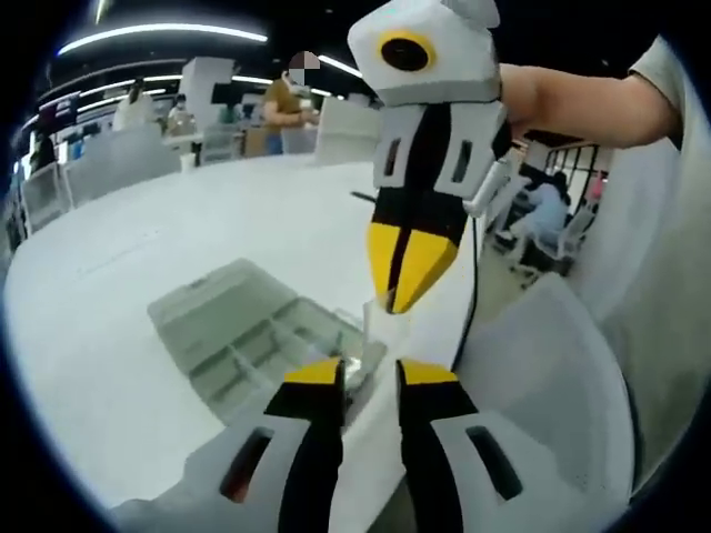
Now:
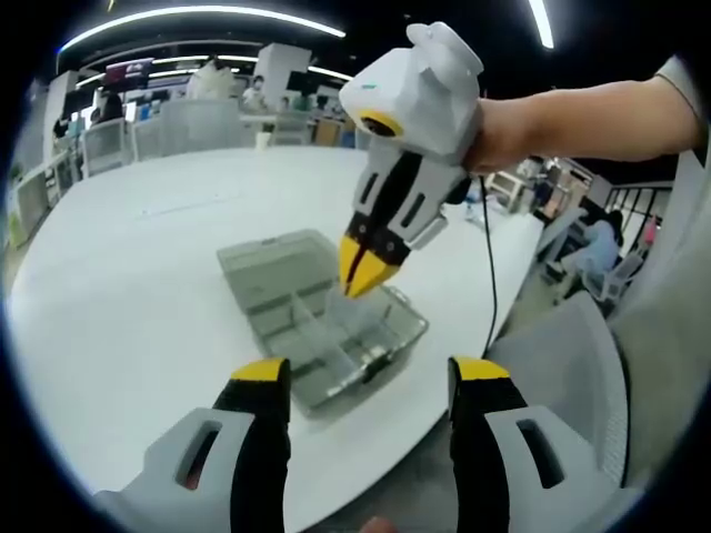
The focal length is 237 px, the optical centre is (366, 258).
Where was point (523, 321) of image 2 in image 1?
[484, 294]
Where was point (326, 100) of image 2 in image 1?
[251, 109]
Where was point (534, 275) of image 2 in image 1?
[486, 249]
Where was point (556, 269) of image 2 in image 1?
[506, 237]
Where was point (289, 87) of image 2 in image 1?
[214, 101]
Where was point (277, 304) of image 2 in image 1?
[218, 359]
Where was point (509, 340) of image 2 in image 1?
[480, 335]
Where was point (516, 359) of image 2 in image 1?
[490, 355]
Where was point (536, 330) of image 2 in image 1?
[506, 321]
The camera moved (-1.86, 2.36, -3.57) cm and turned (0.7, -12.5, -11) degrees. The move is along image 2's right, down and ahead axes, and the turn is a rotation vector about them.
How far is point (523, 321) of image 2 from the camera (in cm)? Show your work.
Same point in image 1: (484, 294)
Lens distortion: too large to triangulate
Depth by eye ≈ 165.7 cm
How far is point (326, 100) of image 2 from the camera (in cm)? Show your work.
Same point in image 1: (251, 109)
Lens distortion: too large to triangulate
Depth by eye ≈ 360.5 cm
